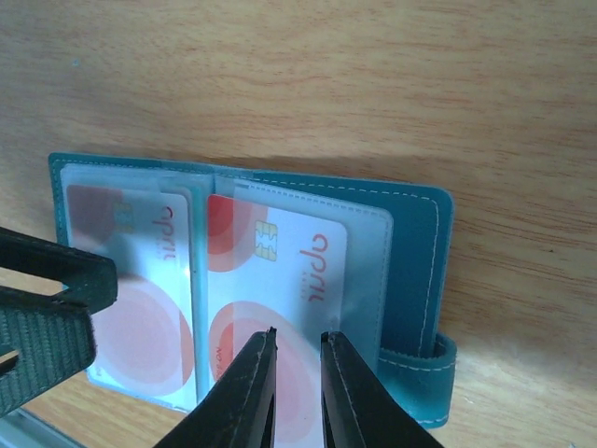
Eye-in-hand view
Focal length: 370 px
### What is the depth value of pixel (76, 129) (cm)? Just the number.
15.0

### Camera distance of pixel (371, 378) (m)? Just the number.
0.068

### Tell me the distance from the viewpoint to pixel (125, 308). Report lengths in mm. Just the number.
142

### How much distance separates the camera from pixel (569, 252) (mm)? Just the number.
90

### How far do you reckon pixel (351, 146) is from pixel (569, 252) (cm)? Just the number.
6.2

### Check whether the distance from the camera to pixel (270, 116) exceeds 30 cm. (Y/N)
N.

